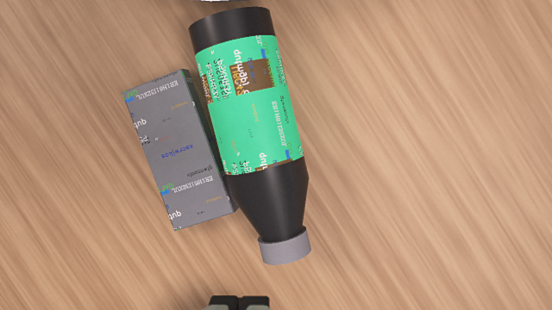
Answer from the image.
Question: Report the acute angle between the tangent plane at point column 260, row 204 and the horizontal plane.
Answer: Around 22 degrees

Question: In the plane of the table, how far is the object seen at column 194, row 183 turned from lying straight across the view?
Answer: Around 71 degrees

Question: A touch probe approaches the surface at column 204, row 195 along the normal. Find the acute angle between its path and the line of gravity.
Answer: Around 0 degrees

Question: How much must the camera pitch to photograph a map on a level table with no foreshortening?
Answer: Around 12 degrees

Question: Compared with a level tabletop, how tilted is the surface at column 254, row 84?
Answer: Around 24 degrees

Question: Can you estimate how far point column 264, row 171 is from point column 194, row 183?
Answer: Around 2.5 inches

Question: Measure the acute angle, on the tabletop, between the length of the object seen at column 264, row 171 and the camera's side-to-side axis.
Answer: Around 76 degrees

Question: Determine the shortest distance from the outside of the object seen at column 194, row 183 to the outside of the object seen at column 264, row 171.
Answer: Around 0.3 inches

